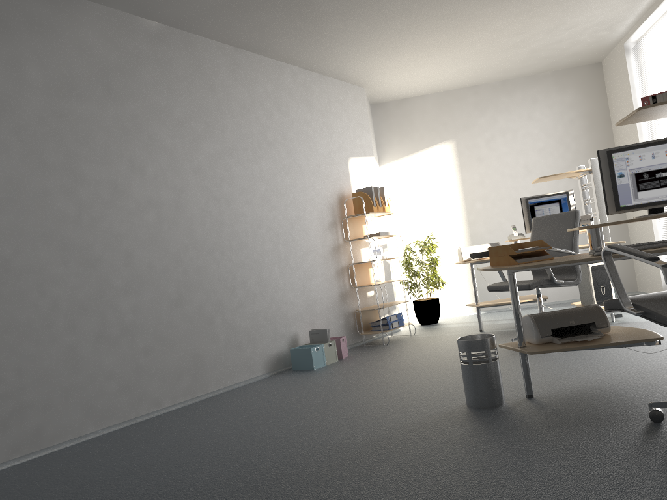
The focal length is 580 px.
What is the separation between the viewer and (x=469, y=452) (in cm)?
244

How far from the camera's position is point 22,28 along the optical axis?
3.70m

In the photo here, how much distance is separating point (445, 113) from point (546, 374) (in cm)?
481

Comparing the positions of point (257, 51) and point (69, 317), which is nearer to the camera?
point (69, 317)

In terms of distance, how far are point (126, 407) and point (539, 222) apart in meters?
3.58

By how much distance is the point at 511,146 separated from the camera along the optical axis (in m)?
7.56

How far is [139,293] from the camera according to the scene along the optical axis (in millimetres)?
4133

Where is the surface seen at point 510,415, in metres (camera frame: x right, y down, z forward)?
(0.89, 0.83, 2.90)

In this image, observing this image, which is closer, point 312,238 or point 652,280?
point 312,238

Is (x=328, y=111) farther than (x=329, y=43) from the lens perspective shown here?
Yes

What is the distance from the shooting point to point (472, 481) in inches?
84.1

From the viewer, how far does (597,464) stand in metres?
2.13

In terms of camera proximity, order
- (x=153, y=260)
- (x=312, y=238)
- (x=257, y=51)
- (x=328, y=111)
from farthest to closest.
1. (x=328, y=111)
2. (x=312, y=238)
3. (x=257, y=51)
4. (x=153, y=260)

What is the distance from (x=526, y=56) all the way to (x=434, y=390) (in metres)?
4.69

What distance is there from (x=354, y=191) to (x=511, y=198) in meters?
2.30

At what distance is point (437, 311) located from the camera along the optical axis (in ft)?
23.4

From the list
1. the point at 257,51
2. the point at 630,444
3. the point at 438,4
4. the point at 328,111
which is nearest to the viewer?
the point at 630,444

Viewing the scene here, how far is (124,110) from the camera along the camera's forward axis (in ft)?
13.9

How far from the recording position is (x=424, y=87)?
7406 millimetres

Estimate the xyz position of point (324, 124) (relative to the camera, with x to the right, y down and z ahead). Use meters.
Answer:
(-0.10, -1.36, 6.28)

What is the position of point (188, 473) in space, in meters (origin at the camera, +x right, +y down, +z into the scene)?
(-0.68, 1.04, 2.70)

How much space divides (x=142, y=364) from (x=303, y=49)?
10.9ft

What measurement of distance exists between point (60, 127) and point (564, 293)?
242 inches
